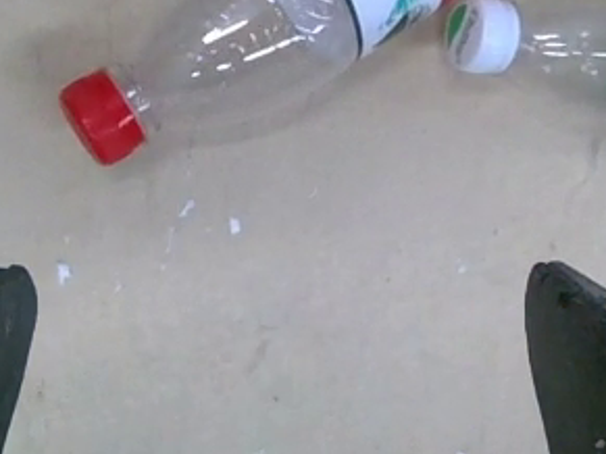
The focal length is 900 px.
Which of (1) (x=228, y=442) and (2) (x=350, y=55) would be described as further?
(1) (x=228, y=442)

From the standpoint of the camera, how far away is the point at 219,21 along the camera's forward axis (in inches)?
12.55

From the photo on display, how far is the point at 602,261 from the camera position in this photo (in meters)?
0.455

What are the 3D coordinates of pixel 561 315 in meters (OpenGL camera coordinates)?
(0.037, -0.012, -0.129)

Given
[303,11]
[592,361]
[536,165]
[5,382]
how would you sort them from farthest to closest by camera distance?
[536,165]
[303,11]
[5,382]
[592,361]

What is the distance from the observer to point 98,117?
30.5 centimetres

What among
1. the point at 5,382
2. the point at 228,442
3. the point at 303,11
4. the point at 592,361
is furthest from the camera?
the point at 228,442

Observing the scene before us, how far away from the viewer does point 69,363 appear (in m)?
0.363

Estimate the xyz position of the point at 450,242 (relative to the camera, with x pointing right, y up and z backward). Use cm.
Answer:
(6.9, -0.6, -41.9)

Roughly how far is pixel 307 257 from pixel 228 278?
1.42 inches

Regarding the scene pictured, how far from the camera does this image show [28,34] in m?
0.334

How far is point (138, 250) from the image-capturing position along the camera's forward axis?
1.198 feet

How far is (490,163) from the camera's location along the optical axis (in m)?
0.420

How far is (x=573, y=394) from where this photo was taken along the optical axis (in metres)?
0.124

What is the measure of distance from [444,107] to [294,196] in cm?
8.2

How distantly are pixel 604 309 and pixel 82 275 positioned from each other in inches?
10.77

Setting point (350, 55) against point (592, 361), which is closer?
point (592, 361)

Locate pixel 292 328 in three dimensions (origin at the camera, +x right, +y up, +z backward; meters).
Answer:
(-0.004, -0.043, -0.397)

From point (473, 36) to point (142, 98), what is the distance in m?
0.138

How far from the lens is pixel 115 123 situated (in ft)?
1.005

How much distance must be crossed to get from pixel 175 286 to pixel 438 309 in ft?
0.413

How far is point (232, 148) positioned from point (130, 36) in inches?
2.44
